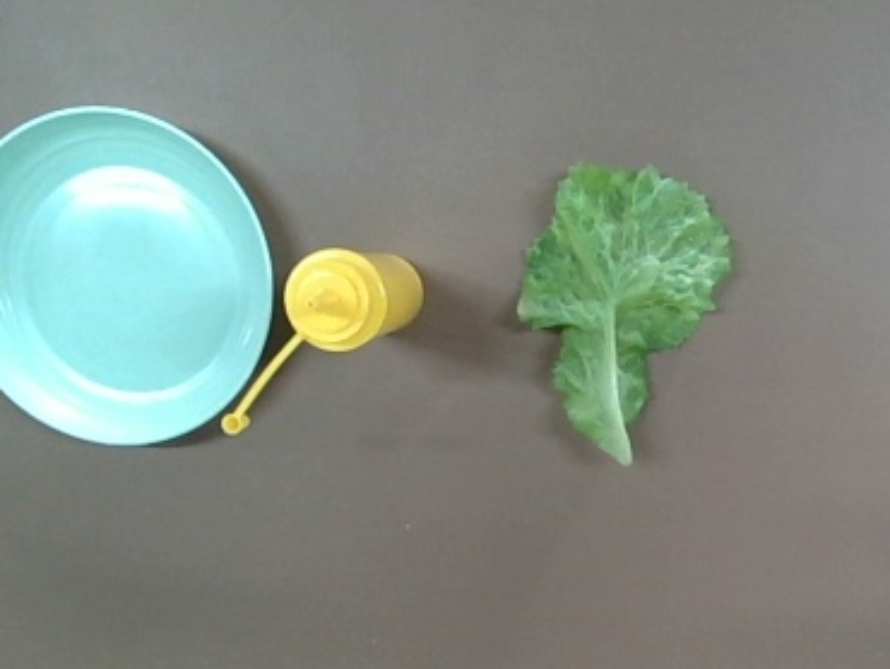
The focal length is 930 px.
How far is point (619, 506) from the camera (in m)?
0.595
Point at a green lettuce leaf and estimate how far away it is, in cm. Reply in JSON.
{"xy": [633, 253], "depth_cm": 54.6}
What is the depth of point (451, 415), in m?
0.588
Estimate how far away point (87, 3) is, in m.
0.547
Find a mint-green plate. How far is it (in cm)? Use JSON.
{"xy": [109, 268], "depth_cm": 57.3}
